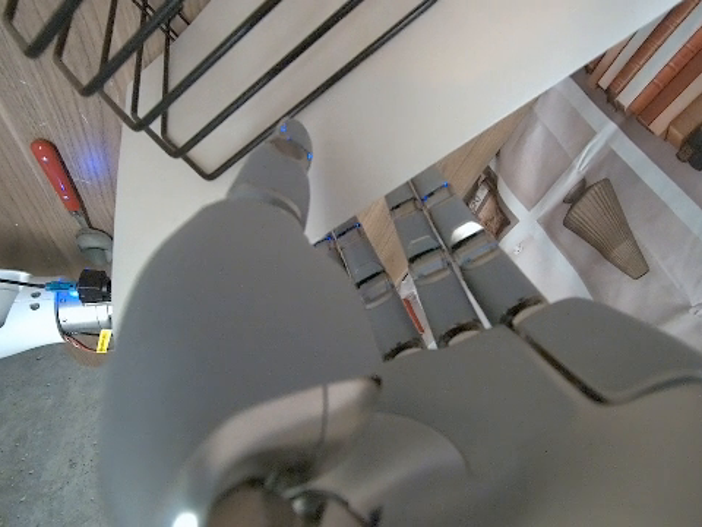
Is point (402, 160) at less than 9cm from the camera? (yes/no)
no
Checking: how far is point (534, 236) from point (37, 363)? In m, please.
about 1.056m
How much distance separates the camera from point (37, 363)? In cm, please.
about 75.7cm
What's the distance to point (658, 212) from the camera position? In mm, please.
about 358mm
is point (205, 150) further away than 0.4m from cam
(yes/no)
no
